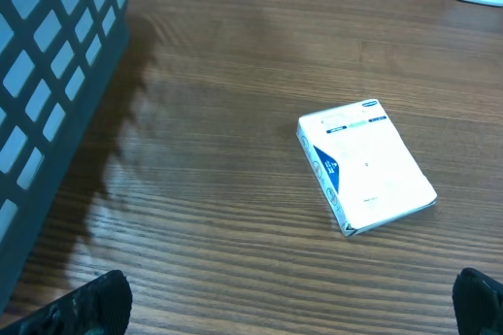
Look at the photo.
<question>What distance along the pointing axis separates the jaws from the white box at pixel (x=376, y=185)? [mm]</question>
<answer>150</answer>
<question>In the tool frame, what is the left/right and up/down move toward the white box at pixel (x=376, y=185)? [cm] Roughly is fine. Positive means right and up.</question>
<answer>6, -4</answer>
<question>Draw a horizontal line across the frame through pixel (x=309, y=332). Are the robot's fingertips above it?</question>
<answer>yes</answer>
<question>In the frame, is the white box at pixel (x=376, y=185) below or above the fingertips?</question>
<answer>above</answer>
